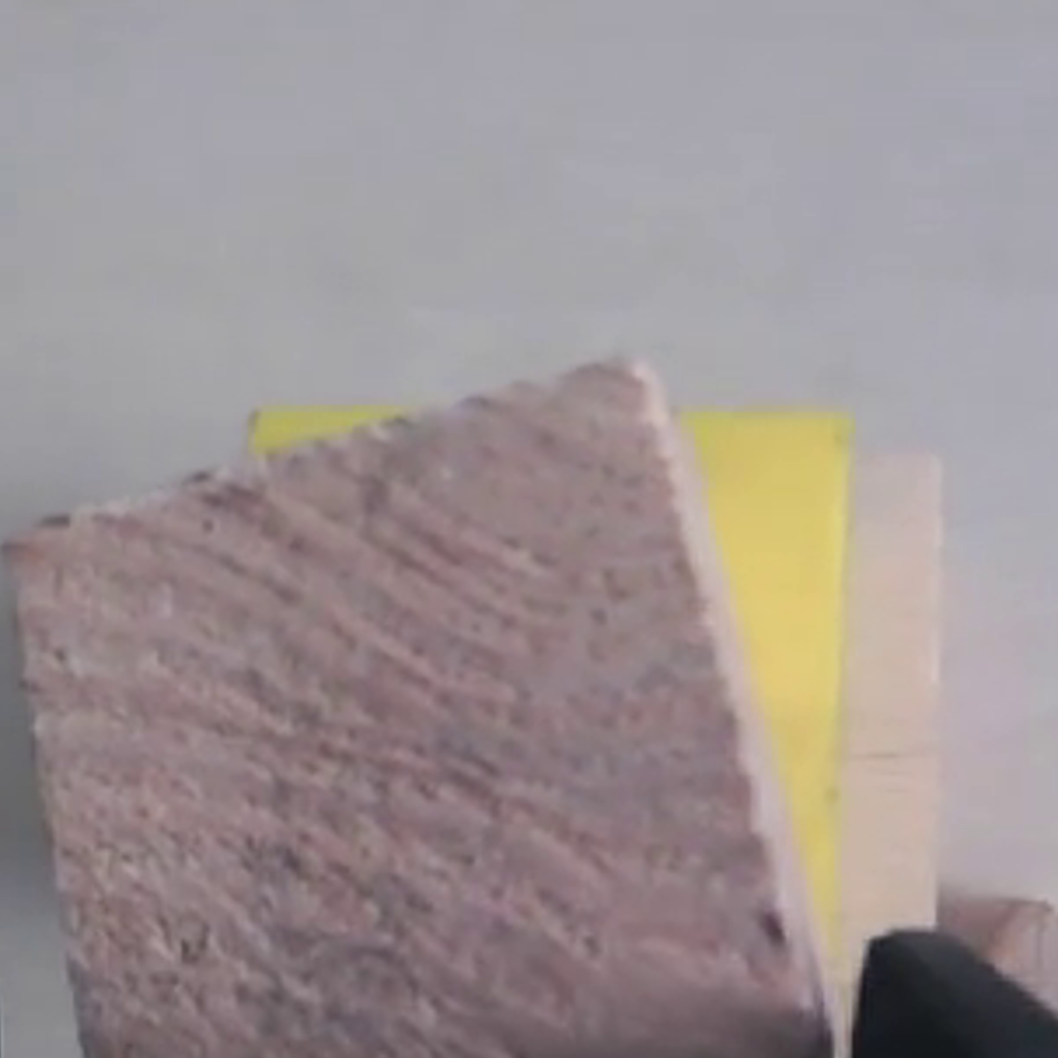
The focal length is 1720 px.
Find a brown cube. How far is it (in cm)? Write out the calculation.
Position in the image: (413, 797)
Endpoints: (58, 847), (750, 712)
Span in the image = sqrt((750 - 58)^2 + (847 - 712)^2) = 705 px
Real span: about 5.0 cm
Distance = focal length * real span / span in the image = 1720 * 5.0 / 705 = 12.2 cm
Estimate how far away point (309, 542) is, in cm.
12.2
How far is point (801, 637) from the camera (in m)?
0.166
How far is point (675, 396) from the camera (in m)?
0.309
